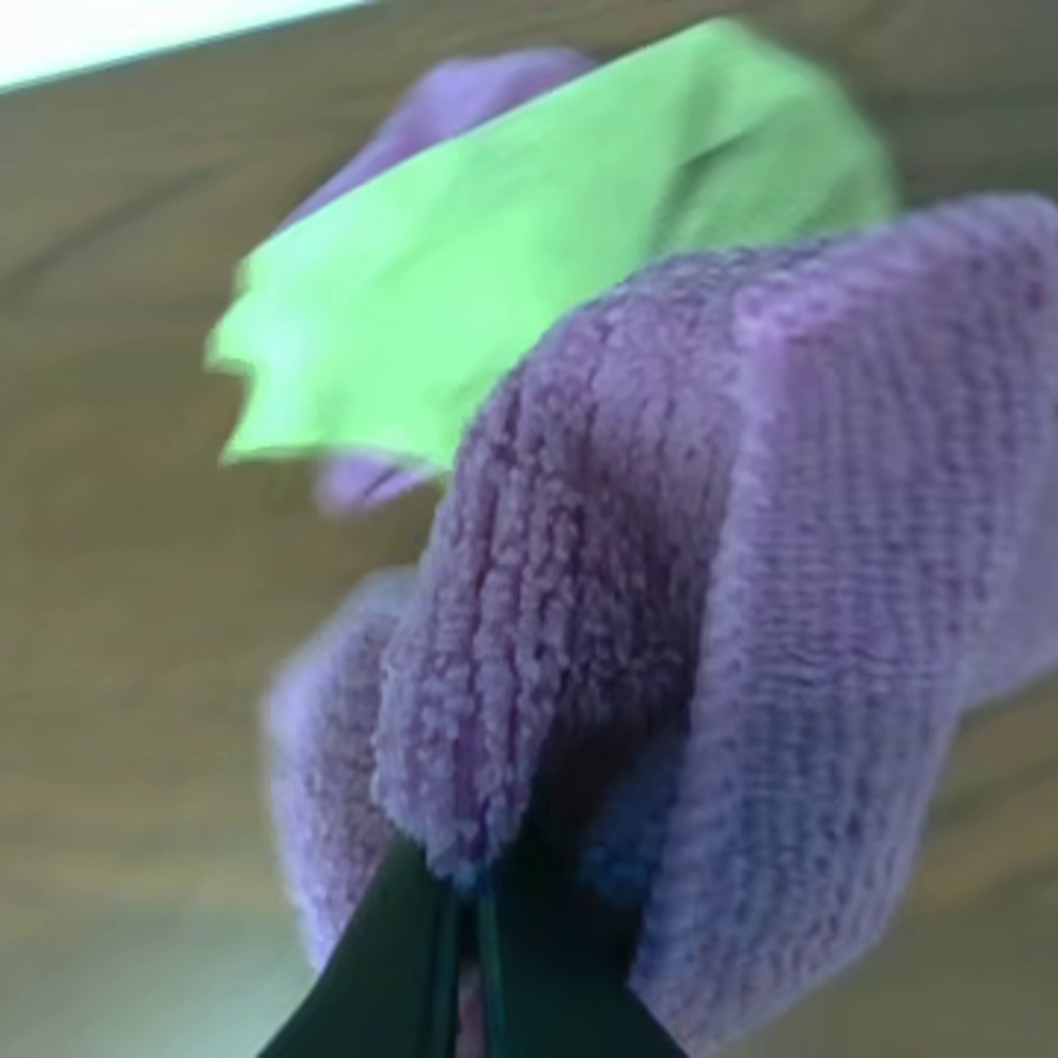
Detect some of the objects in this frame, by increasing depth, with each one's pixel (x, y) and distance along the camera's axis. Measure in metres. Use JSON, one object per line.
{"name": "green cloth", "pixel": [383, 318], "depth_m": 0.306}
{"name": "purple cloth", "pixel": [454, 98], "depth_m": 0.326}

